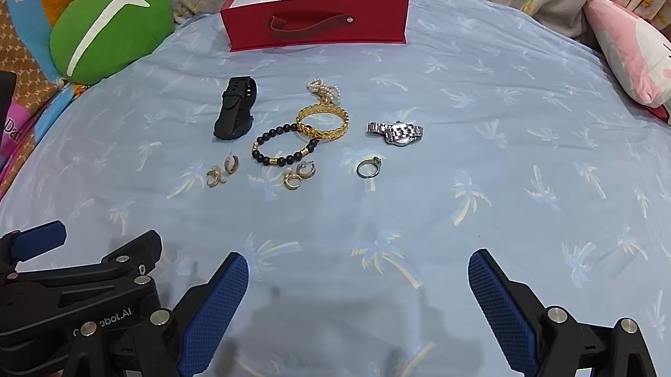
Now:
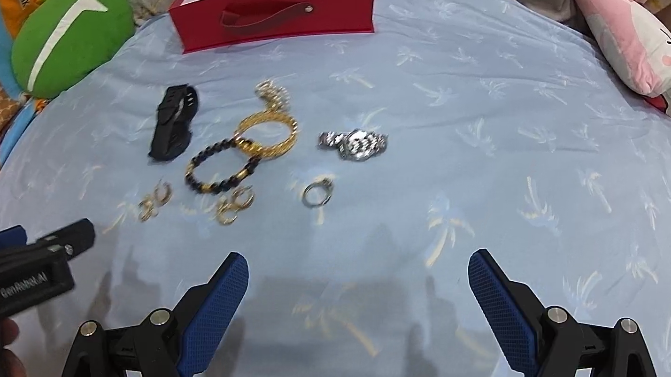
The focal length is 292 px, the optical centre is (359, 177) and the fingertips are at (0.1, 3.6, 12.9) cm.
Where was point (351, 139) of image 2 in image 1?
[394, 129]
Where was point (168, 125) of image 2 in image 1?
[234, 109]
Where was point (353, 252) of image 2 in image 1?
[397, 212]
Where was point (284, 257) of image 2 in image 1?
[342, 215]
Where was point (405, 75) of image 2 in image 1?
[433, 82]
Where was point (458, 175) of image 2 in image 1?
[478, 160]
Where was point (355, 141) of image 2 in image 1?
[397, 130]
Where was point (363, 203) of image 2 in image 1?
[404, 176]
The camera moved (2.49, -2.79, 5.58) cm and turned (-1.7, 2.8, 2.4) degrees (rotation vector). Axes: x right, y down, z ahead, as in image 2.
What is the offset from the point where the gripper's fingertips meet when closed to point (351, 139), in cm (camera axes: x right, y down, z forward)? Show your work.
In image 1: (394, 129)
Lens distortion: small
Corrected for the turn = (394, 129) rotated by (1.7, -2.8, -2.4) degrees = (378, 119)
Parallax in x = 378 − 351 = 27 px
Pixels from centre = 378 − 359 = 19 px
Depth = (focal length × move right − pixels from centre × move ahead) ÷ parallax = (292 × 2.49 − 19 × 5.58) ÷ 27 = (727.08 − 106.02) ÷ 27 = 621.06 ÷ 27 = 23.0 cm
Right of the camera = (x − centre x) × depth ÷ focal length = (351 − 359) × 23.0 ÷ 292 = -0.6 cm
Down from the camera = (y − centre y) × depth ÷ focal length = (139 − 177) × 23.0 ÷ 292 = -3.0 cm
From the fingertips = (right, down, depth) − fingertips = (-0.6, -3.0, 23.0) − (0.1, 3.6, 12.9) = (-0.7, -6.6, 10.1) cm
Between the fingers? no
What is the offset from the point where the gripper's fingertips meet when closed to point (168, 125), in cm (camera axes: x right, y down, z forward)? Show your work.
In image 1: (234, 109)
Lens distortion: too large to triangulate
Depth ≈ 23.1 cm
Right of the camera ≈ -18.1 cm
Down from the camera ≈ -4.9 cm
From the fingertips = (right, down, depth) − fingertips = (-18.1, -4.9, 23.1) − (0.1, 3.6, 12.9) = (-18.2, -8.5, 10.2) cm
Between the fingers? no
